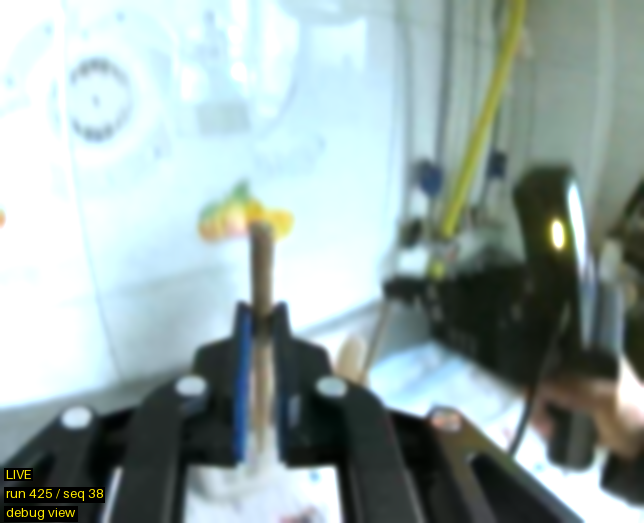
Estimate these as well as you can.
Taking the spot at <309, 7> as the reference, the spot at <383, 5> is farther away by 4 centimeters.
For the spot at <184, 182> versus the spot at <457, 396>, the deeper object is the spot at <457, 396>.
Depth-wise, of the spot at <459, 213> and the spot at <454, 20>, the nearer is the spot at <454, 20>.
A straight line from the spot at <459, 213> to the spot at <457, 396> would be 27 centimeters long.
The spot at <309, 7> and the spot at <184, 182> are 20 centimeters apart.
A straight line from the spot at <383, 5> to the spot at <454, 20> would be 14 centimeters long.
